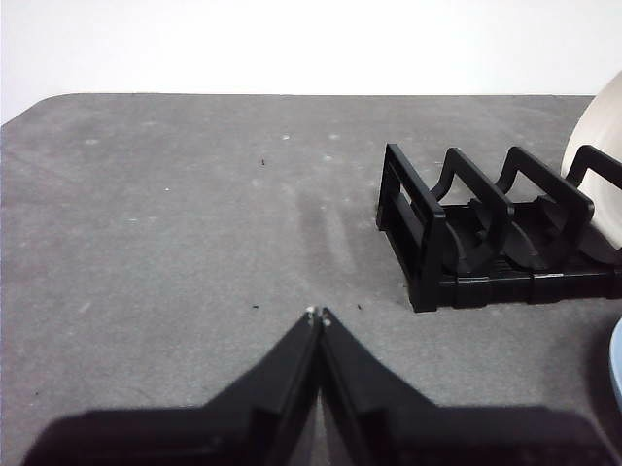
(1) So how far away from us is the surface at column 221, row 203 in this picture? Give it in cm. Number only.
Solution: 41.7
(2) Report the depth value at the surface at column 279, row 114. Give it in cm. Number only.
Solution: 64.2
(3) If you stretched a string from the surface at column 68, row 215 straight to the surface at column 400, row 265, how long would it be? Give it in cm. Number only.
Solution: 29.1
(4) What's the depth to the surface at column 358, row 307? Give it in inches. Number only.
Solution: 12.0
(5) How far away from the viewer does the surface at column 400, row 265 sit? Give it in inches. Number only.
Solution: 13.6
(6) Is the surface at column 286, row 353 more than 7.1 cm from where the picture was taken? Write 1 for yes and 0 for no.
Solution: 1
